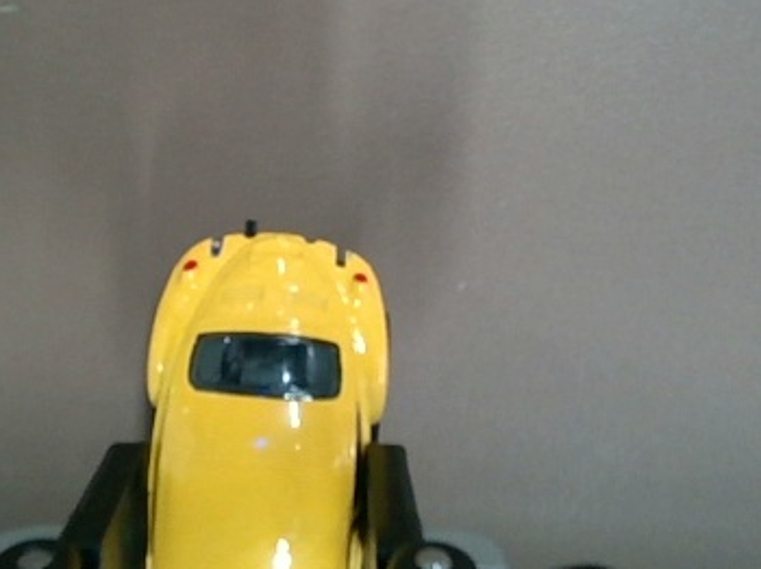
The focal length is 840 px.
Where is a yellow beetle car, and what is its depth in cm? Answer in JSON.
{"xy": [270, 331], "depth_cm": 14.7}
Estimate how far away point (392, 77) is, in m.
0.193
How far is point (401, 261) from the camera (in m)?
0.195
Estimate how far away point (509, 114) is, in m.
0.192
